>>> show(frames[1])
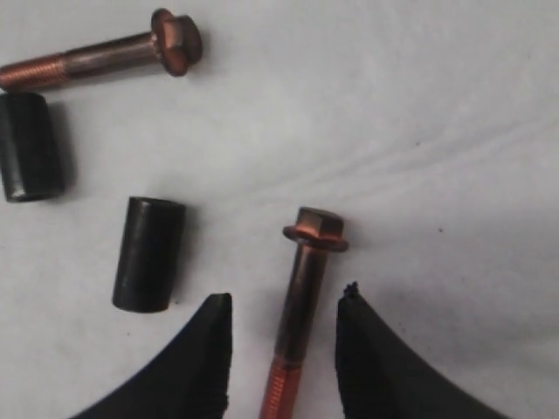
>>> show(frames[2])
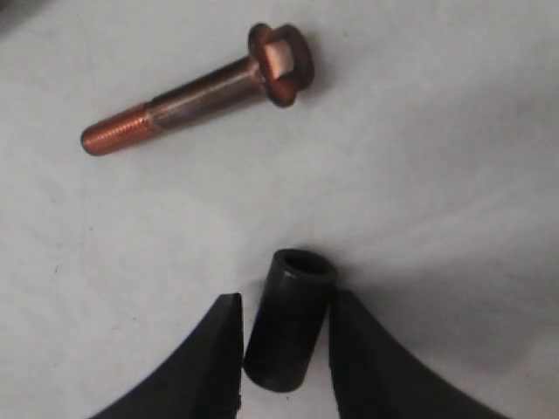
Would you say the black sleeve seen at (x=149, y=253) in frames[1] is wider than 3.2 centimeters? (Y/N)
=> N
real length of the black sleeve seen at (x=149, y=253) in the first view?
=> Taking its longest dimension, the black sleeve seen at (x=149, y=253) in the first view measures about 3.5 centimeters.
